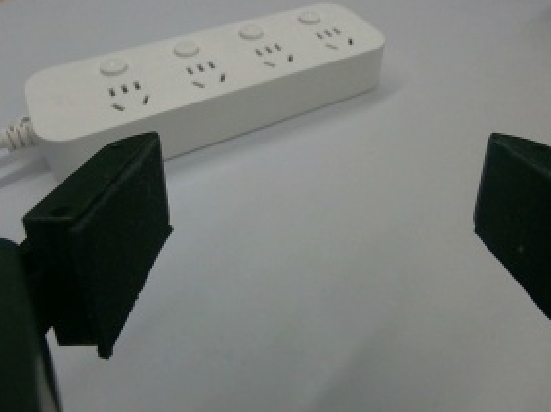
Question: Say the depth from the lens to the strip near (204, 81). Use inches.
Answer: Around 8.9 in.

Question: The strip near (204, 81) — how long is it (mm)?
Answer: around 193 mm

